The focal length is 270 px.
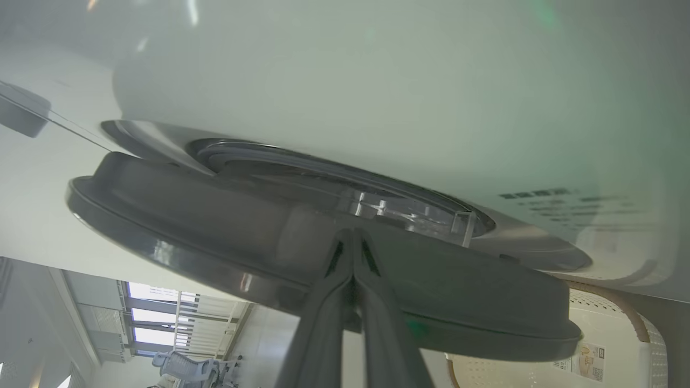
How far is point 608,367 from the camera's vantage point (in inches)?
14.96

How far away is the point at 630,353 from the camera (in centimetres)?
36.3

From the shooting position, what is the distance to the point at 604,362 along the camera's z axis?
38.7 cm

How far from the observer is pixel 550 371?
43.4 centimetres

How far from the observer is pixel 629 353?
1.191ft
